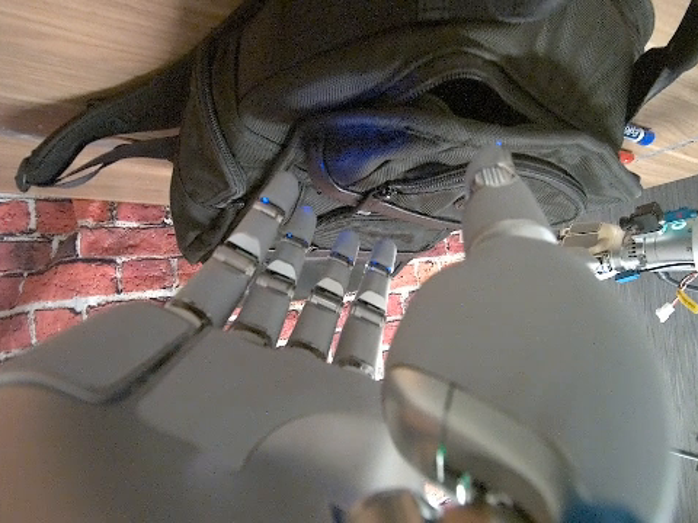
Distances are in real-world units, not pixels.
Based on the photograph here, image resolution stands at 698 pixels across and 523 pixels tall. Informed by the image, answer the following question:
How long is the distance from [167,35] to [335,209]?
0.182 m

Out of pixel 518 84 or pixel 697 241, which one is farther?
pixel 697 241

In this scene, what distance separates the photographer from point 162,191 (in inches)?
23.37

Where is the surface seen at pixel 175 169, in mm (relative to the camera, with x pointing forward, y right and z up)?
(299, -160, 78)

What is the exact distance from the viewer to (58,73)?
11.58 inches

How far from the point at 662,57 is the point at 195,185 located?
1.106 ft

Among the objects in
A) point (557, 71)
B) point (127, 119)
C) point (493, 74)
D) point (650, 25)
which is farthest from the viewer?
point (127, 119)

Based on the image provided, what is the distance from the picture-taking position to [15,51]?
0.268 metres

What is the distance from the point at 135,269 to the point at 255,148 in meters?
0.542

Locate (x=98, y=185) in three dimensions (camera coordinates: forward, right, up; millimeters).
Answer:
(558, -434, 121)

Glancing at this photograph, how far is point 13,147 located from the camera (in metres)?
0.419

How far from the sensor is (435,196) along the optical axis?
0.236m

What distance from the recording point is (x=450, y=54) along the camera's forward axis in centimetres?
14.7

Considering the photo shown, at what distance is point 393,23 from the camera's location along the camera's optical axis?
0.488ft

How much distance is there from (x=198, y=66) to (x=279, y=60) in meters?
0.083

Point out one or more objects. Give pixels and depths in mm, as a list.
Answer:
- black backpack (426, 100): 162 mm
- wooden table (5, 73): 291 mm

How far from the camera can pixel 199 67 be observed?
8.72 inches

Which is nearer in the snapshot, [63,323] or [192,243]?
[192,243]
